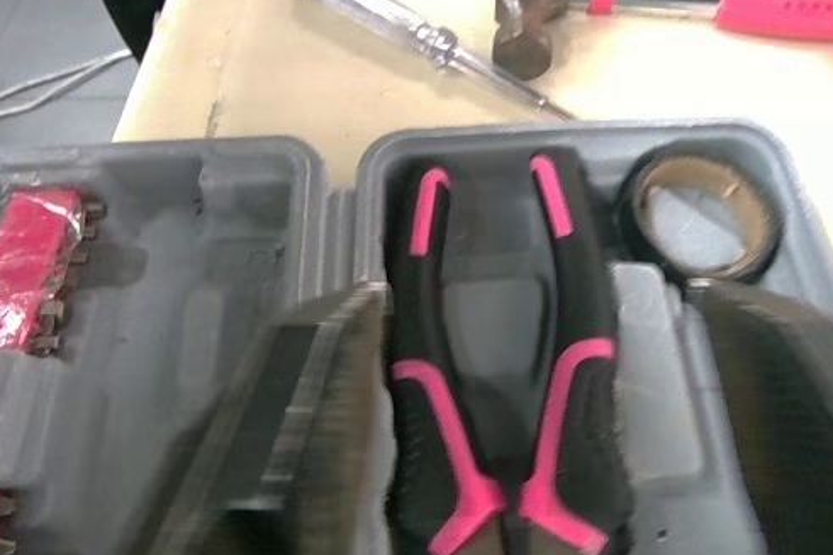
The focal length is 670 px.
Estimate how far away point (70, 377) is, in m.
0.155
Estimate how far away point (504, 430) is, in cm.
15.3
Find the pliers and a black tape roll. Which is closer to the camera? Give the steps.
Pliers: pixel (570, 499), depth ≈ 12.0 cm
Black tape roll: pixel (665, 168), depth ≈ 18.3 cm
Compare the depths: 12.0 < 18.3
Closer: pliers
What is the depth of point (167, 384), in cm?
15.5
